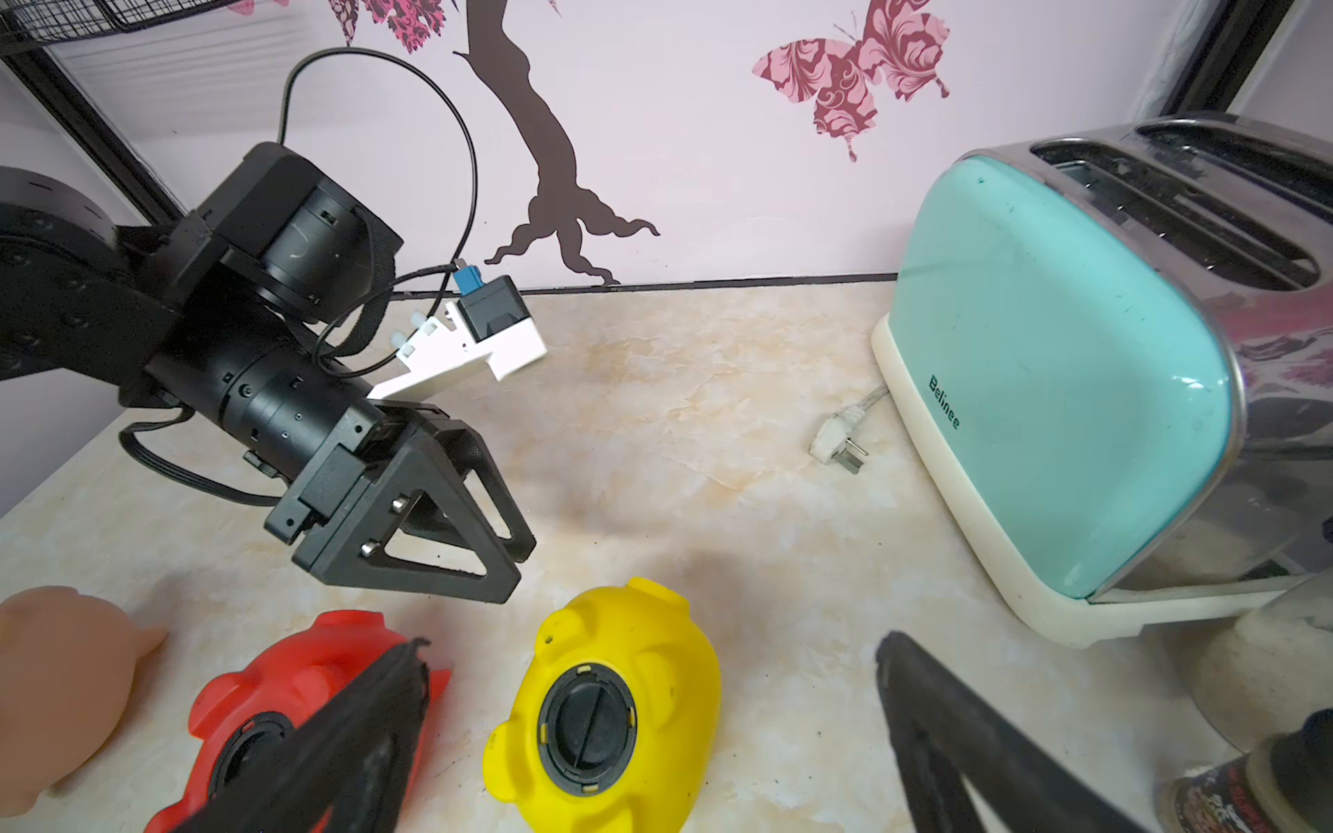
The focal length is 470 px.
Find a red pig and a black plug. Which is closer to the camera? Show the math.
Red pig: at (303, 657), depth ≈ 25.0 cm
Black plug: at (585, 727), depth ≈ 21.0 cm
Comparison: 21.0 < 25.0
Answer: black plug
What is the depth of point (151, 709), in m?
0.343
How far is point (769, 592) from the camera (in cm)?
33.0
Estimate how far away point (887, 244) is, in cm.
55.7
